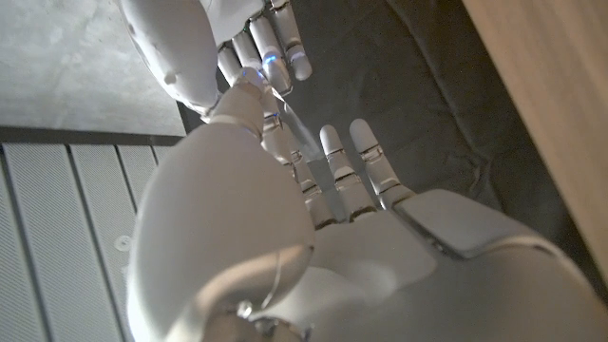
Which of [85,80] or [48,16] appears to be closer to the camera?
[48,16]

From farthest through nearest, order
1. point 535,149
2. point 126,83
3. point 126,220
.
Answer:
point 126,220, point 126,83, point 535,149

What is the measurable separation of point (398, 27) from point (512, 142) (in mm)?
316

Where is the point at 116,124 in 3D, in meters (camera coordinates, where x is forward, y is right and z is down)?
(1.187, -1.028, -0.266)

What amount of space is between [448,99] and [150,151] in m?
1.586

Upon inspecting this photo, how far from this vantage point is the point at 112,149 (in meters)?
1.198

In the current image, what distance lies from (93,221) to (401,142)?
53.52 inches

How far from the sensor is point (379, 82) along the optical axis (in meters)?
0.488

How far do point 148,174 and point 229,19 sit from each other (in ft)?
4.764

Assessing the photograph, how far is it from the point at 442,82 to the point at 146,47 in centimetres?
51.6

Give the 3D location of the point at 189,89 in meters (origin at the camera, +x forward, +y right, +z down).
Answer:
(0.130, -0.068, -0.049)

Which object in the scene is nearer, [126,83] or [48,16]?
[48,16]

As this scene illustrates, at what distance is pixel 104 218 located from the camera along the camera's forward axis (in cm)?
104.9

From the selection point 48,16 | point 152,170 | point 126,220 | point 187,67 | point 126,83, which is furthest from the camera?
point 152,170

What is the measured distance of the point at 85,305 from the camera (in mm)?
889

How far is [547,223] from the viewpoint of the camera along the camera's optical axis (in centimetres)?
40.6

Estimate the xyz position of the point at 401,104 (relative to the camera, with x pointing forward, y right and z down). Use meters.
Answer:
(0.474, 0.229, -0.149)

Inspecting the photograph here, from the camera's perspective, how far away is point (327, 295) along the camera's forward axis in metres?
0.059

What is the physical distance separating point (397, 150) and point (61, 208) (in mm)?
1384

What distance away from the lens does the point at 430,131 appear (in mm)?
457

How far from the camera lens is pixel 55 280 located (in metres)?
0.851

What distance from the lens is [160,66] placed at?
0.119 meters

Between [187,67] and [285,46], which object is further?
[285,46]
